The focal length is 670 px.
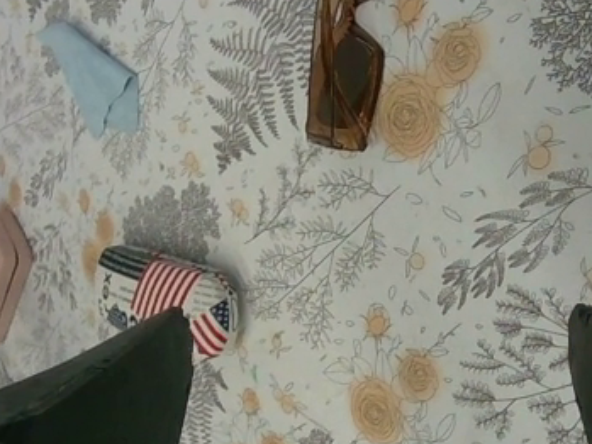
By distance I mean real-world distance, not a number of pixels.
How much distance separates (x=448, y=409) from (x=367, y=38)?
204 millimetres

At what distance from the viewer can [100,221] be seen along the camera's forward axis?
1.940 feet

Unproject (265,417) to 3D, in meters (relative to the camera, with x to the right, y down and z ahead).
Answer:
(-0.020, 0.135, 0.460)

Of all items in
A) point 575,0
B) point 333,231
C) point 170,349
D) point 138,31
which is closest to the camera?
point 170,349

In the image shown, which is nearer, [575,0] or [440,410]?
[575,0]

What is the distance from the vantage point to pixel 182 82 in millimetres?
486

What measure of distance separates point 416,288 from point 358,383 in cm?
7.7

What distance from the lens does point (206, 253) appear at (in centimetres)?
48.8

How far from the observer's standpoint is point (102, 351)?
0.389ft

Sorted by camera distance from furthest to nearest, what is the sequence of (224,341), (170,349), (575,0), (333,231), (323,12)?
(224,341) → (333,231) → (323,12) → (575,0) → (170,349)

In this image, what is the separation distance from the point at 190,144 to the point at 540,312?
0.926 feet

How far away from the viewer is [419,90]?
338mm

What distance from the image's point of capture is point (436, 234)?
340mm

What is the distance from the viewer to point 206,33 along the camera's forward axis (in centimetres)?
46.0

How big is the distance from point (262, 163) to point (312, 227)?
0.058 metres

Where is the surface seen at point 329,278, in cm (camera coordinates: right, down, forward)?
(2.1, 3.4, 40.0)

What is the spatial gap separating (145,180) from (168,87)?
7.9cm

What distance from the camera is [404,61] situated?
1.127 ft

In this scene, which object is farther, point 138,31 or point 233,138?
point 138,31

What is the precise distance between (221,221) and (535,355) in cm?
24.2

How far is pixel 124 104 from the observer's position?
0.541m

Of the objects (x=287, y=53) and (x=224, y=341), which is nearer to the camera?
(x=287, y=53)

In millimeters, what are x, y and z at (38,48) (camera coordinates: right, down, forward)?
(-231, -157, 640)
